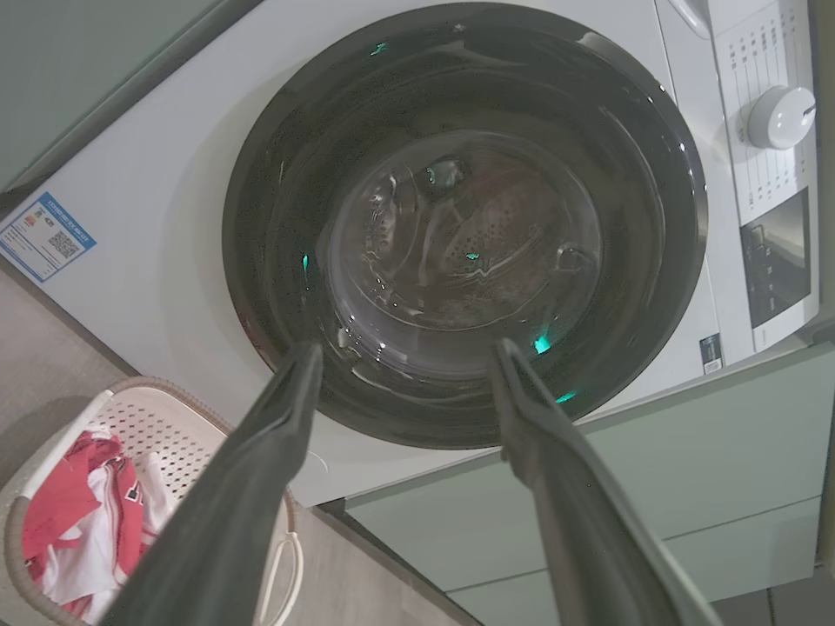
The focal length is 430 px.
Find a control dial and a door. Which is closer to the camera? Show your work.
Control dial: at (778, 116), depth ≈ 36.8 cm
Door: at (278, 217), depth ≈ 41.5 cm
Depths: 36.8 < 41.5
Closer to the camera: control dial
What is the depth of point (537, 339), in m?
0.539
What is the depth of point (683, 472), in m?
0.689
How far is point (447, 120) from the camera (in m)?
0.387
